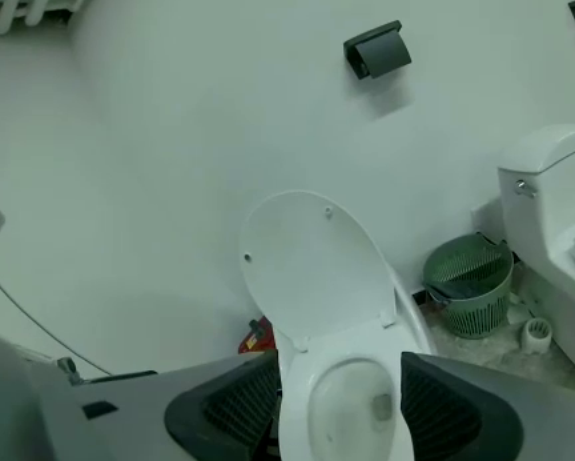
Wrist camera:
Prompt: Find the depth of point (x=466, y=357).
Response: ~0.479 m

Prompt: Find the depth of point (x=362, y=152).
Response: ~0.661 m

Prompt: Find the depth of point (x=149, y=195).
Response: ~0.986 m

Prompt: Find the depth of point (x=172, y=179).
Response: ~0.912 m

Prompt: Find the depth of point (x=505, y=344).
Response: ~0.398 m

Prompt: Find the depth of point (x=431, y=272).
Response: ~0.707 m

